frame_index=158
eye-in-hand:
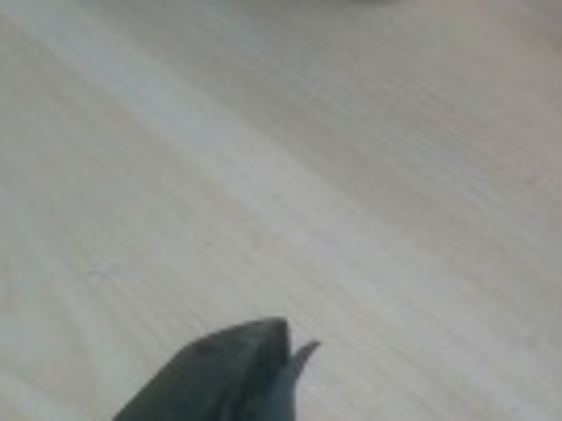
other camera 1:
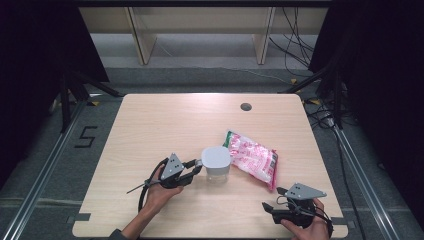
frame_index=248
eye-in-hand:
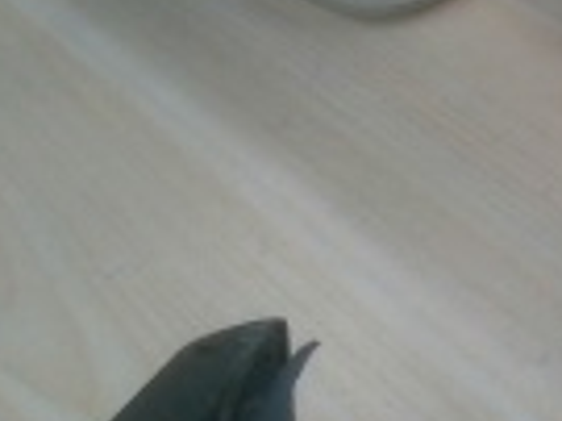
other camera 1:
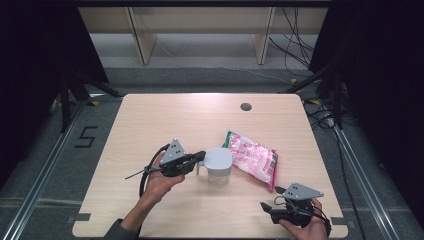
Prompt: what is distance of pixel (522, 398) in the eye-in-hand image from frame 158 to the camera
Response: 5.8 inches

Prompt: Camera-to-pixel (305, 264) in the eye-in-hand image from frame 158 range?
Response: 7.0 inches

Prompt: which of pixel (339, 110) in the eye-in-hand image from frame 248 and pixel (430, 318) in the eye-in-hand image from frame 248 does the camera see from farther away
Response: pixel (339, 110) in the eye-in-hand image from frame 248

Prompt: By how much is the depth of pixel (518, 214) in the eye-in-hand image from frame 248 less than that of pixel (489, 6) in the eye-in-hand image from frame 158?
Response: 1.6 inches

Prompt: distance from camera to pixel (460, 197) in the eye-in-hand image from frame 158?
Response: 7.1 inches

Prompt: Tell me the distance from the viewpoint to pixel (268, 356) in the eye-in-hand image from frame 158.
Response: 3.6 inches

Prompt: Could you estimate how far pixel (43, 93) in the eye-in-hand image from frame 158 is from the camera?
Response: 9.0 inches

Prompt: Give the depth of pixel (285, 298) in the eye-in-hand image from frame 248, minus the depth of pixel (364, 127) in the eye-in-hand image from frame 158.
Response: -1.0 inches

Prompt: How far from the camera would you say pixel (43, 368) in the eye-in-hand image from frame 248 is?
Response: 6.9 inches

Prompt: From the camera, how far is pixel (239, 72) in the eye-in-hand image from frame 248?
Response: 8.5 inches

